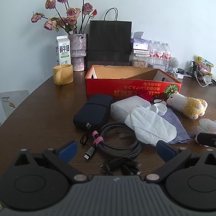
Is the separation between the red box at (132,82) and the camera under 80 cm?
[A] Yes
[B] No
-> [A] Yes
Is the separation between pixel (113,166) and the camera under 10 cm?
[A] No
[B] Yes
-> [A] No
Is the separation between pixel (35,68) and the camera under 46 cm?
[A] No
[B] Yes
-> [A] No
Is the separation between pixel (127,131) and the camera under 44 cm?
[A] Yes
[B] No
-> [A] Yes
